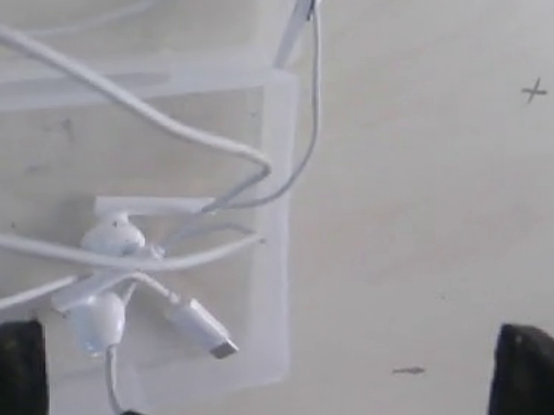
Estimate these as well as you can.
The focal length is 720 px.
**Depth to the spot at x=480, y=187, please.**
9.2 inches.

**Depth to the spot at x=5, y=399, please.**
4.0 inches.

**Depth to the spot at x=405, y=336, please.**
9.9 inches.

